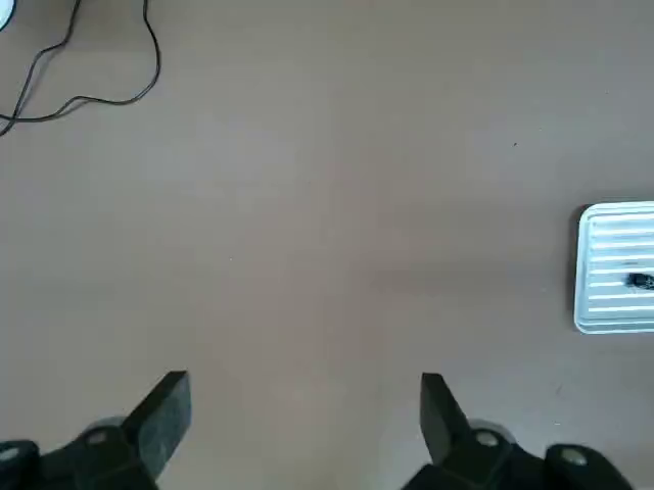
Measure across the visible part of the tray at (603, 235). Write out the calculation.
Actual size ≈ 19.9 cm
Opposite edges: (613, 202), (613, 333)
Size in the image = 333 - 202 = 131 px
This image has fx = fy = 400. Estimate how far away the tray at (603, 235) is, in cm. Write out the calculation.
Depth = focal length * actual size / size in the image = 400 * 19.9 / 131 = 60.8 cm
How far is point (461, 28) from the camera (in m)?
0.543
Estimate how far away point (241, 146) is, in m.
0.580
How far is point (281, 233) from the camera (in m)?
0.600
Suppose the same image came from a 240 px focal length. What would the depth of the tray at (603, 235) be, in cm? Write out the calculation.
Depth = focal length * actual size / size in the image = 240 * 19.9 / 131 = 36.5 cm
